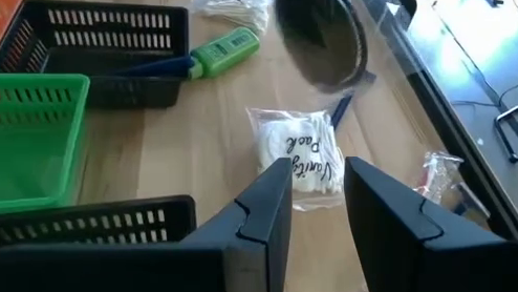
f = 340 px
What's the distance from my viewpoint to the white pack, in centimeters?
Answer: 30.8
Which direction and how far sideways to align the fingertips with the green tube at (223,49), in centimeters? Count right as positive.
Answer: -8.7
